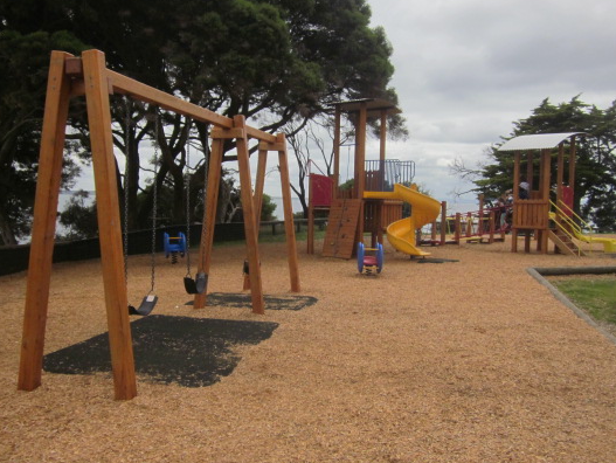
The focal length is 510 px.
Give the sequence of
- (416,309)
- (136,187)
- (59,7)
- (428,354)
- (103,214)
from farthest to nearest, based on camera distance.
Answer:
1. (136,187)
2. (59,7)
3. (416,309)
4. (428,354)
5. (103,214)

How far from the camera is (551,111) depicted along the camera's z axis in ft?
102

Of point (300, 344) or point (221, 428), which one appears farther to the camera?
point (300, 344)

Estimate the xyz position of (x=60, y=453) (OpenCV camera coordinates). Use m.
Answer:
(-1.29, 1.15, 2.64)

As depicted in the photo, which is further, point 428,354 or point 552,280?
point 552,280

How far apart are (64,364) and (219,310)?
95.9 inches

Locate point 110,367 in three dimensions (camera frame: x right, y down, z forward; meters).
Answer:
(-1.56, 1.08, 4.01)

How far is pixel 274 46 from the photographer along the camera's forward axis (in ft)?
39.8

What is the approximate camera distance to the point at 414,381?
3840 millimetres

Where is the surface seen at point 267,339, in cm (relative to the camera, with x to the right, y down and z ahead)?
(-40, 104, 492)

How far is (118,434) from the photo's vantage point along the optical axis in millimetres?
2873

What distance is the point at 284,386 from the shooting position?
3692mm

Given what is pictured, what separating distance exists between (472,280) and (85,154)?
16.4 metres

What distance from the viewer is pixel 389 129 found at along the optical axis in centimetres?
1991

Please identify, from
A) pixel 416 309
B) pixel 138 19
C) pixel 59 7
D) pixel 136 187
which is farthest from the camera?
pixel 136 187

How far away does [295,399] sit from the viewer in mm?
3446

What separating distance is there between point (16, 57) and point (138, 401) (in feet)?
26.7

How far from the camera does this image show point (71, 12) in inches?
401

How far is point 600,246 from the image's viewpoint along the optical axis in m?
18.1

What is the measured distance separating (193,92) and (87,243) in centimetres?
480

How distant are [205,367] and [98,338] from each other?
1.51m

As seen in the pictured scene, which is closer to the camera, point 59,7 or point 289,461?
point 289,461

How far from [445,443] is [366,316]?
3.29m
